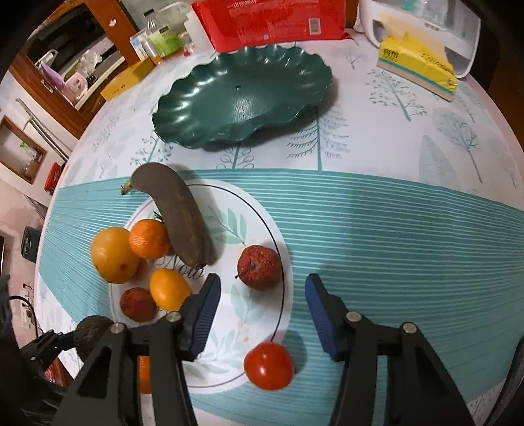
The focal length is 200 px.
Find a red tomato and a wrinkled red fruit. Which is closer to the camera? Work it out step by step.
Red tomato: pixel (268, 366), depth ≈ 10.1 cm
Wrinkled red fruit: pixel (259, 268), depth ≈ 12.5 cm
Comparison: 10.1 < 12.5
Closer: red tomato
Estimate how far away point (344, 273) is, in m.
0.14
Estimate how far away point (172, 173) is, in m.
0.17
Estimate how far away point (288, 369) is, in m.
0.10
